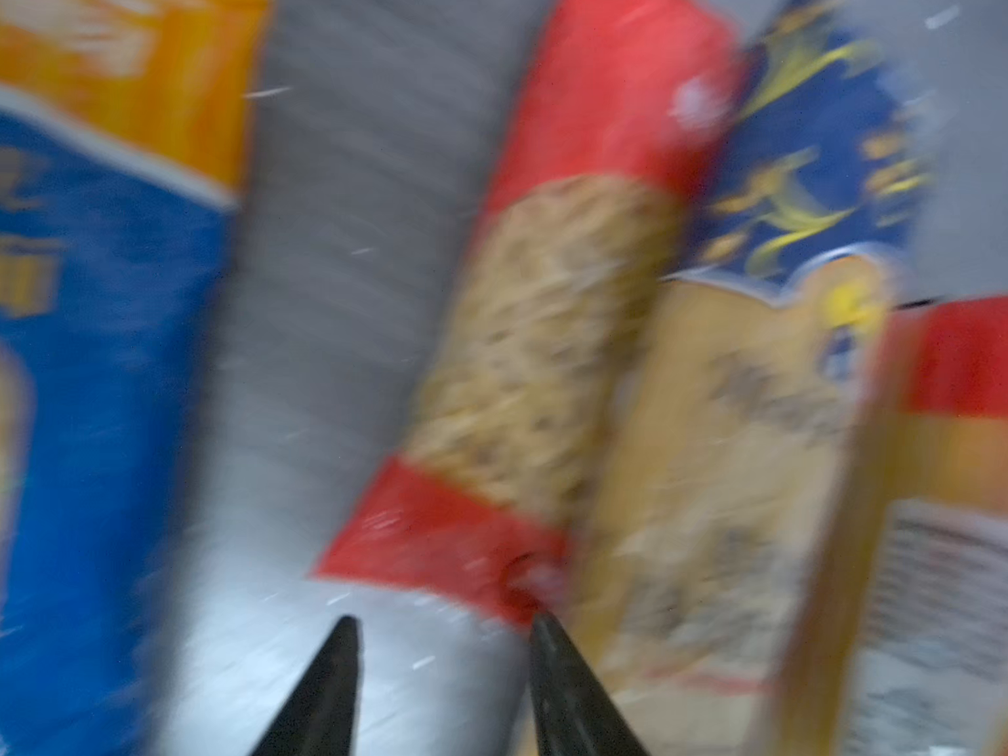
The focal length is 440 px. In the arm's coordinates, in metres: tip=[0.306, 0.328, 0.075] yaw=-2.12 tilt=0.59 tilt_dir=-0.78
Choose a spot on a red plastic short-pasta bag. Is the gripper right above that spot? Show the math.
Red plastic short-pasta bag: at (536, 312)
Going straight down, the gripper lands at: (441, 582)
Error right in the image ≈ 0.025 m
Error up in the image ≈ 0.073 m
Image right, in the arm's axes = (cos(yaw), sin(yaw)) = (cos(-2.12), sin(-2.12)) = (-0.522, -0.853)
Image up, in the arm's axes = (-sin(yaw), cos(yaw)) = (0.853, -0.522)
Move = error right × image right + error up × image up = 0.025 × (-0.522, -0.853) + 0.073 × (0.853, -0.522) = (0.049, -0.059) m
Target = tip + move = (0.306, 0.328) + (0.049, -0.059) = (0.355, 0.269) m
Length of the move = √(0.049² + (-0.059)²) = 0.077 m
Lined up (within 0.02 m)? 0.077 ≥ 0.02, so no
